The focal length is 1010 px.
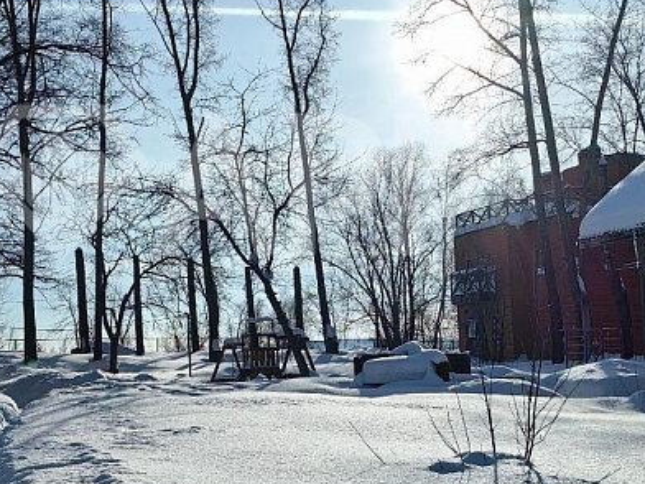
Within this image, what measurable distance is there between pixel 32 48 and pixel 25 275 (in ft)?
25.9

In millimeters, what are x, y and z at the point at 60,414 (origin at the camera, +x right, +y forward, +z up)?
(-3534, 13438, -2314)

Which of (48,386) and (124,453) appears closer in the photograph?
(124,453)

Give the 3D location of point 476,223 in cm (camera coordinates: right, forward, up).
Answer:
(631, 4254, 81)

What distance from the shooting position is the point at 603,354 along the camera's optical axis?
32602mm

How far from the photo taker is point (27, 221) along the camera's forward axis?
2834 cm

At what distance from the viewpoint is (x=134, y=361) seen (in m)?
32.2

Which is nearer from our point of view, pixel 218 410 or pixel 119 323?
pixel 218 410

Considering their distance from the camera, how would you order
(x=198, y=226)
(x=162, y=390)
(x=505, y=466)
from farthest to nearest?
(x=198, y=226), (x=162, y=390), (x=505, y=466)

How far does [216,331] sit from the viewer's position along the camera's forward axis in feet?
109

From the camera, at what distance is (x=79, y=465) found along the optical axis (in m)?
7.60

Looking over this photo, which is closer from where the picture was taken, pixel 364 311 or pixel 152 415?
pixel 152 415

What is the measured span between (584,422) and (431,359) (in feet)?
31.7

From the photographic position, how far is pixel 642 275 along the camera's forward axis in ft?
51.6

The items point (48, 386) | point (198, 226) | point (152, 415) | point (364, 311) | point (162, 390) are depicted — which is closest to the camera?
point (152, 415)

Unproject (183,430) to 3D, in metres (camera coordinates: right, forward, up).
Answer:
(-1.30, 9.40, -1.75)

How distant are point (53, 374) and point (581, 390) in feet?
42.5

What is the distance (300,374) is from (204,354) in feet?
34.8

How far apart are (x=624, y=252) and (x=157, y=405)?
15.0 metres

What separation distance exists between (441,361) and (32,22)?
15.4 meters

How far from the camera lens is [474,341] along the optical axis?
122 feet

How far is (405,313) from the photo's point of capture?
5336 centimetres

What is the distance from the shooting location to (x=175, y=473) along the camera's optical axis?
6.59m
